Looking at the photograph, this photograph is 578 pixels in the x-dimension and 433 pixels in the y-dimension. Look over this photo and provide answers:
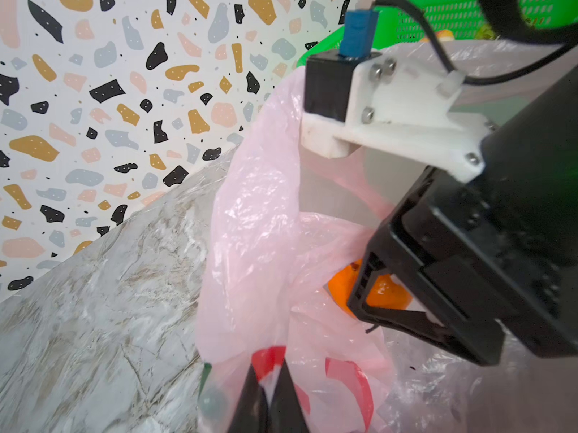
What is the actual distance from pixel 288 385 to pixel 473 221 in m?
0.083

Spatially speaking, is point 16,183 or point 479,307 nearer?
point 479,307

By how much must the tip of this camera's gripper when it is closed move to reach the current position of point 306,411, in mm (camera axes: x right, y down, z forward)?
(17, 41, 34)

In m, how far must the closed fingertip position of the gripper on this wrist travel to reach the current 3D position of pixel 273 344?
0.008

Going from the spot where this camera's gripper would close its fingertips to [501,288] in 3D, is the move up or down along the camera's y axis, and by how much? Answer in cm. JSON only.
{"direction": "up", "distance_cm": 3.3}

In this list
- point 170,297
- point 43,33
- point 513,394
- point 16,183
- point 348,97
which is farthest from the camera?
point 16,183

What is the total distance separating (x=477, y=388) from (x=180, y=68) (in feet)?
1.990

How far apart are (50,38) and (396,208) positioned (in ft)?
1.819

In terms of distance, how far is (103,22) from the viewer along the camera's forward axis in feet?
1.282

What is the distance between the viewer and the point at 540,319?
0.265ft

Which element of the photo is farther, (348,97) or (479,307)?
(348,97)

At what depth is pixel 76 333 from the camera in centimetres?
34.5

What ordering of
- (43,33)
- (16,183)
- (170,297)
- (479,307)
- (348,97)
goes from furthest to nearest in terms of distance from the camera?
(16,183)
(43,33)
(170,297)
(348,97)
(479,307)

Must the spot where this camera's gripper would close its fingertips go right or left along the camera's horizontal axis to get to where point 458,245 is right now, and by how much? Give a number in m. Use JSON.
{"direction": "right", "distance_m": 0.066}

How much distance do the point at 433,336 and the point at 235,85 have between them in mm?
569

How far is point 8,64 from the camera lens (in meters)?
0.352

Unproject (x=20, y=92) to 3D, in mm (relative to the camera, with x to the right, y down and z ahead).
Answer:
(-434, -188, 370)

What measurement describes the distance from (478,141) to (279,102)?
0.296 feet

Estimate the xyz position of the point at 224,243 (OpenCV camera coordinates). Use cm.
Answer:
(-2.8, 1.1, 10.4)

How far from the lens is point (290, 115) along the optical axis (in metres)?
0.131

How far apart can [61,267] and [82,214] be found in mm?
112

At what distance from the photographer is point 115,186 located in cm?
50.4

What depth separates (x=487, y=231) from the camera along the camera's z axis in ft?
0.303

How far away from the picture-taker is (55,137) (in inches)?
16.42

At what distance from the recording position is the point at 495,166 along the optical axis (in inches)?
3.75

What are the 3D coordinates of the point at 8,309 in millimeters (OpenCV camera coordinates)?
(-564, 172, 437)
